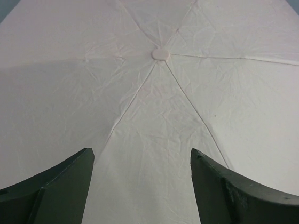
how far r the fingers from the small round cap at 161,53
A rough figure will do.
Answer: Looks like 17 cm.
